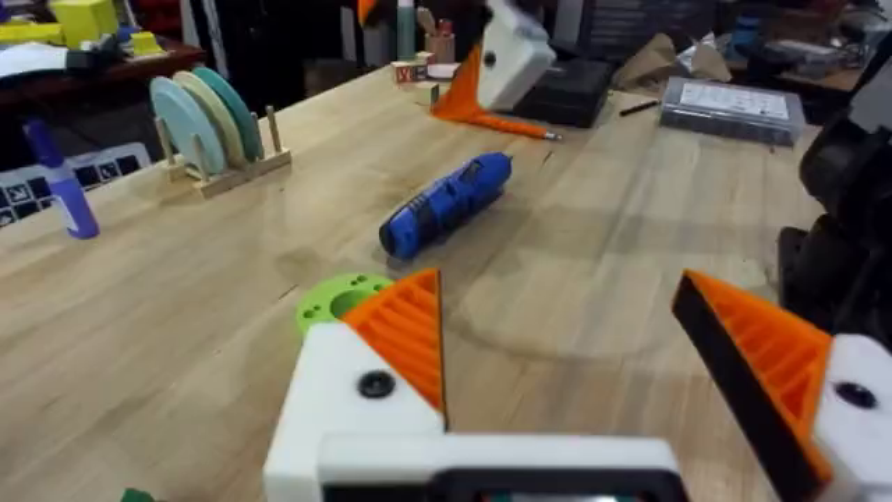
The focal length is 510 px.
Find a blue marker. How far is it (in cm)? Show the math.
Location: (63, 183)
Edges: (35, 119), (86, 237)
Size in pixels = sqrt((86 - 35)**2 + (237 - 119)**2) = 129 px
Real size ~ 11.5 cm
Depth = focal length * real size / size in pixels = 510 * 11.5 / 129 = 45.5 cm
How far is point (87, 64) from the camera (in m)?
1.23
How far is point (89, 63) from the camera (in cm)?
123.2
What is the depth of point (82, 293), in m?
0.43
